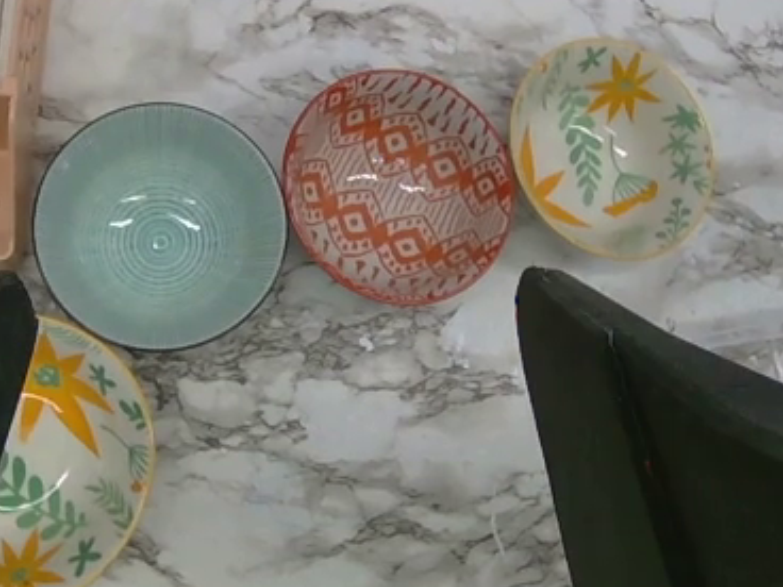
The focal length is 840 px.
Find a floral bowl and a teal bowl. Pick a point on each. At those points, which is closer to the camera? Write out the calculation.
Floral bowl: pixel (611, 139), depth ≈ 49.0 cm
Teal bowl: pixel (158, 215), depth ≈ 40.4 cm
Compare the depths: 40.4 < 49.0
Answer: teal bowl
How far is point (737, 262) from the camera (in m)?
0.504
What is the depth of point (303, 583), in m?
0.405
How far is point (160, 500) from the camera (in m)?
0.400
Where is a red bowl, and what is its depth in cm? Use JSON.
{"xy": [398, 183], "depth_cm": 45.4}
